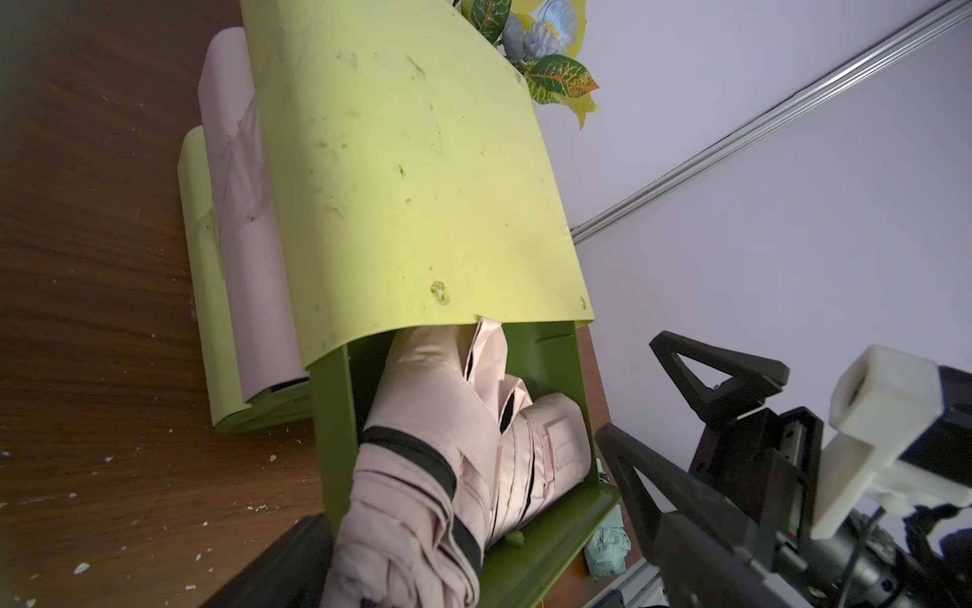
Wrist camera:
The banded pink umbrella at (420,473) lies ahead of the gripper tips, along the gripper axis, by 0.015 m.
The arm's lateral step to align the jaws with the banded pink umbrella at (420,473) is 0.021 m to the left.
